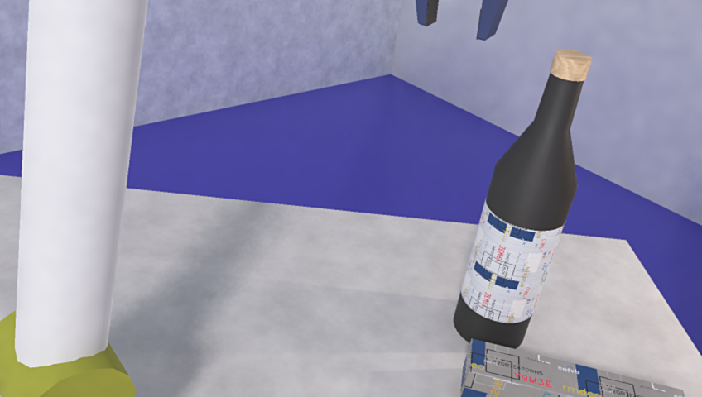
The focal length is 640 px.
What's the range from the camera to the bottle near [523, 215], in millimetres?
574

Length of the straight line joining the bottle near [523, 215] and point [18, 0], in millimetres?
2321

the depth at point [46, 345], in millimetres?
387

